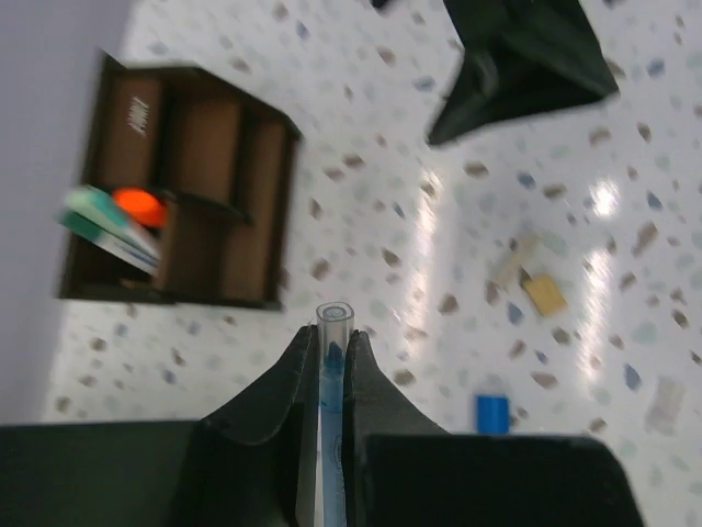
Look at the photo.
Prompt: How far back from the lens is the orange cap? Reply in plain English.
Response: From the lens, the orange cap is about 30.4 cm away.

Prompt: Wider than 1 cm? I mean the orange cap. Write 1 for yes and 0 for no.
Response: 1

